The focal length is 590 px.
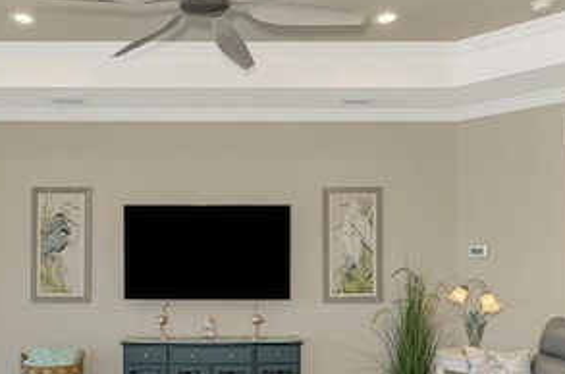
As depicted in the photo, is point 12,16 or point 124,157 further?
point 124,157

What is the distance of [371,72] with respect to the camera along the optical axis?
15.3 ft

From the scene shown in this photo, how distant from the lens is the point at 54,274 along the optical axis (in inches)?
187

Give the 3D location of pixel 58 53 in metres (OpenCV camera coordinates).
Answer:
(-1.64, -0.98, 4.29)

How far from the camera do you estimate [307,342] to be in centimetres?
503

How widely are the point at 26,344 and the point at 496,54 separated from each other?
4249 millimetres

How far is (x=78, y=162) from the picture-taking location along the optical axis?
490cm

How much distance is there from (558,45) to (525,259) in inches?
64.2

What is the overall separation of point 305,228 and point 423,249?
1014 millimetres

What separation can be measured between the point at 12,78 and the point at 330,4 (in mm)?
2309

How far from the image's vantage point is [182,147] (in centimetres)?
505

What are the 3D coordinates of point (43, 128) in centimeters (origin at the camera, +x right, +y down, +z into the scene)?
(-203, -50, 488)

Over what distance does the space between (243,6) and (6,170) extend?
2996mm

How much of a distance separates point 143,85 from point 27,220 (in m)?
1.56

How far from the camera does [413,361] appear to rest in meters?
4.91

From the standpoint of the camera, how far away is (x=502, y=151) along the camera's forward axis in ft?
17.1

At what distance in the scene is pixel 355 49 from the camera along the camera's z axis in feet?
15.1

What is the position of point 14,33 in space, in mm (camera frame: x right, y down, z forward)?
(-1867, -1063, 4039)

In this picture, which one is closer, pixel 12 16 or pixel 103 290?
pixel 12 16

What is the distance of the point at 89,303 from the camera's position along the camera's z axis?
4773mm

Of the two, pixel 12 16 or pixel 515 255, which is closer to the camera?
pixel 12 16
